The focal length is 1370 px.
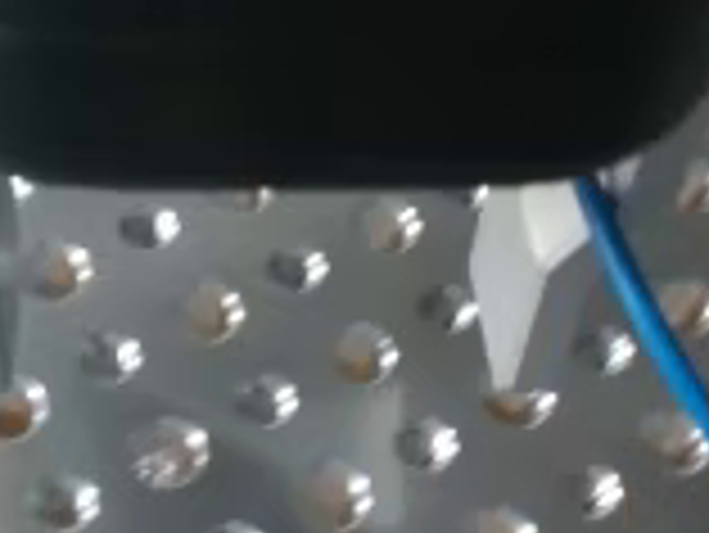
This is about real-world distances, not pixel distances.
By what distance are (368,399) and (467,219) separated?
31mm

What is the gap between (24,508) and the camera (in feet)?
0.51

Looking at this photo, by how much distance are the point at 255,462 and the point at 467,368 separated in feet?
0.10

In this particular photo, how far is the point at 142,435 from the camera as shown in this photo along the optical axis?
6.43 inches

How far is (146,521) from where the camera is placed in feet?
0.52

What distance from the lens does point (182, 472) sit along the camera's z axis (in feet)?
0.53

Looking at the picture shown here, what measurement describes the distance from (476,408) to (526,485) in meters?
0.01

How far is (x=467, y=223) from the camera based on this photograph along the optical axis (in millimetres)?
189

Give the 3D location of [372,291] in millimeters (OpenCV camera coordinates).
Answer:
(2, 3, 180)

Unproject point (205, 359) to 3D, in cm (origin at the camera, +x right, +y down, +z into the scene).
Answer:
(-1.8, 1.2, 17.0)

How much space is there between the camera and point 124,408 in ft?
0.54

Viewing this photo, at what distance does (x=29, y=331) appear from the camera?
16.7 cm

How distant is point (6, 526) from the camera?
15.4 centimetres

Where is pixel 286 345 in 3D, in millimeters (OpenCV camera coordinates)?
(-8, 10, 174)

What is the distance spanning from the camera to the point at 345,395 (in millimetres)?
172

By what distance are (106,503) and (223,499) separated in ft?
0.05
